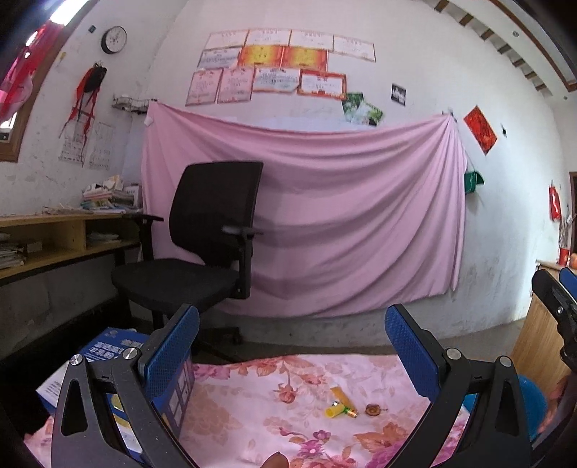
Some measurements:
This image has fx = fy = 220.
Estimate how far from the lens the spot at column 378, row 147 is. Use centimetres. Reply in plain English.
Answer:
About 100.8cm.
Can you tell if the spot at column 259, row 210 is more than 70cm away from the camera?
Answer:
Yes.
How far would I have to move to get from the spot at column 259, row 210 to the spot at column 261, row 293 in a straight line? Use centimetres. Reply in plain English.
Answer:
Estimated: 40.9cm.
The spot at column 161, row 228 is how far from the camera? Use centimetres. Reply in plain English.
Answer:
96.0cm, roughly.
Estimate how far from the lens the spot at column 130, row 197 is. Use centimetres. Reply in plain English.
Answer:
93.6cm from the camera.
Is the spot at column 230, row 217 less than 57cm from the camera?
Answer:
No.
